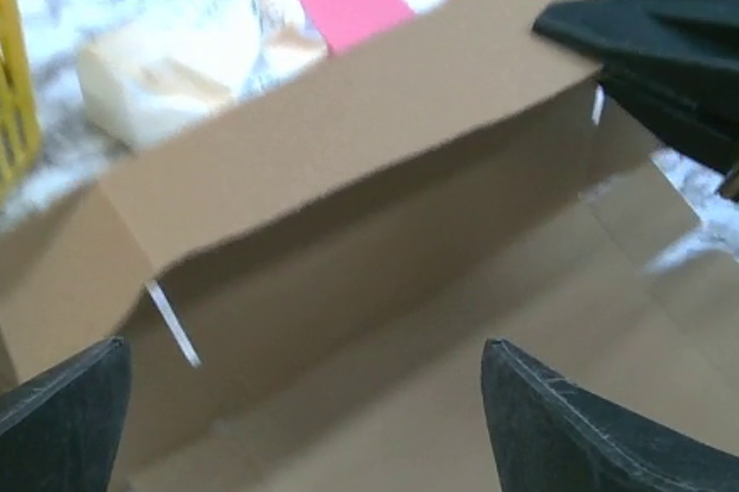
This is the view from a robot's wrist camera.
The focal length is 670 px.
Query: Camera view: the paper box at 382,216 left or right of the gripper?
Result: The answer is right.
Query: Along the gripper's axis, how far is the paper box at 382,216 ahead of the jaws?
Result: 0.147 meters along the approach axis.
